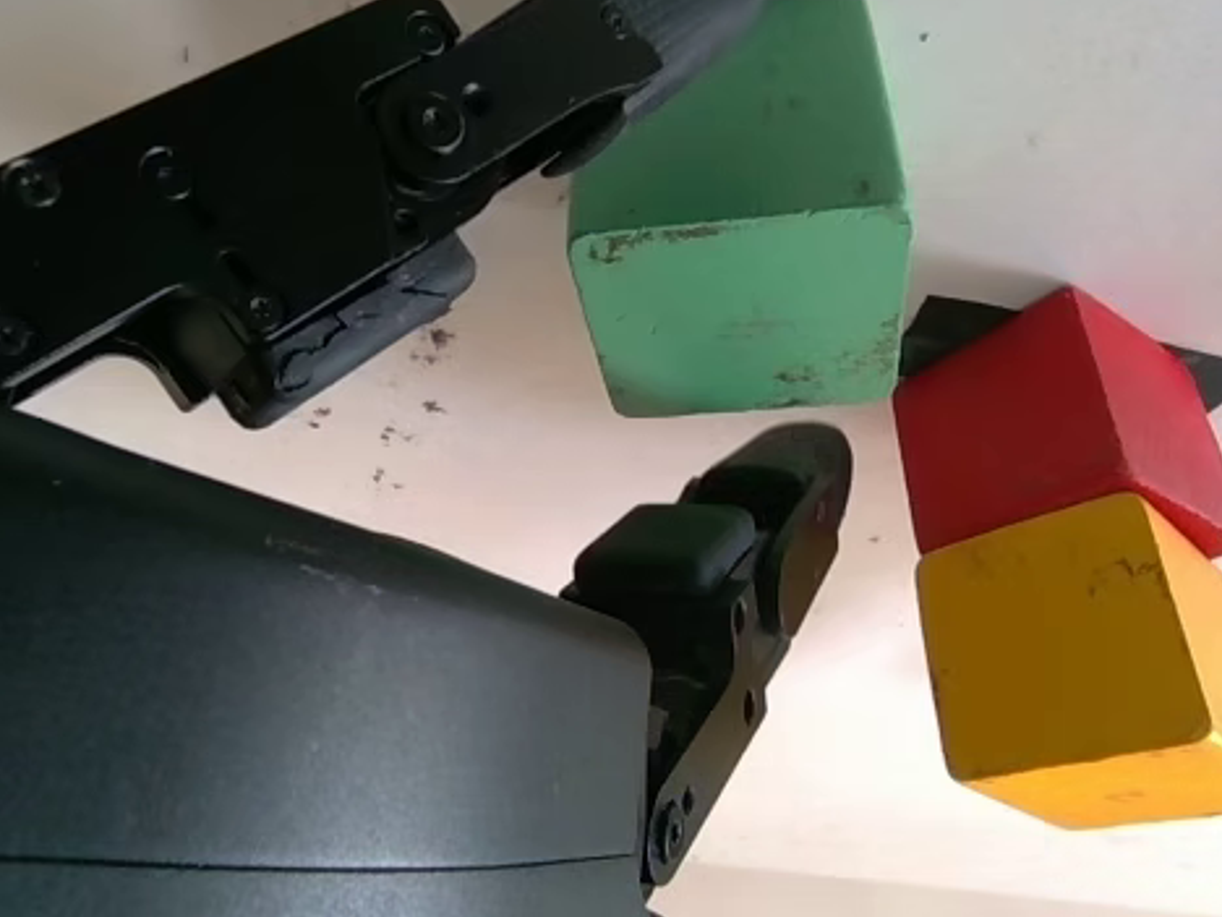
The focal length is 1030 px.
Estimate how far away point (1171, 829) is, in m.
0.59
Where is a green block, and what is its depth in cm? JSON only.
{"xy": [740, 218], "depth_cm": 14.1}
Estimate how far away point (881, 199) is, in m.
0.14
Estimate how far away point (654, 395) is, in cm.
17.4
